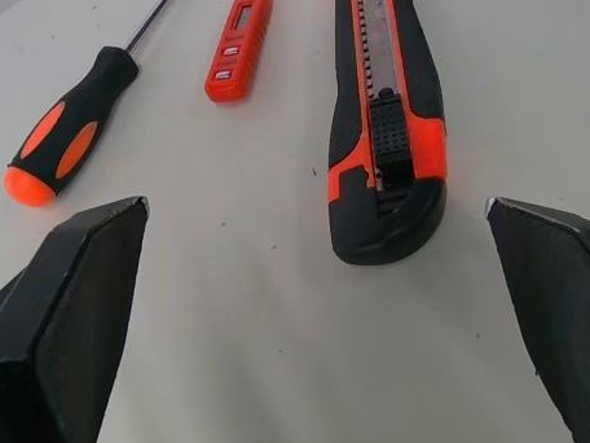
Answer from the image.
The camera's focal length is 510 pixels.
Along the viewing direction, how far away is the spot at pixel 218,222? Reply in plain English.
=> That's 181 mm.
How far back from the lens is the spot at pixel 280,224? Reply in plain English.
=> Roughly 173 mm from the viewpoint.
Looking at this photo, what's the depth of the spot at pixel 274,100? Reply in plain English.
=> Looks like 201 mm.
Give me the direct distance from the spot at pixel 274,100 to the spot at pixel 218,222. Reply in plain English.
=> My estimate is 55 mm.
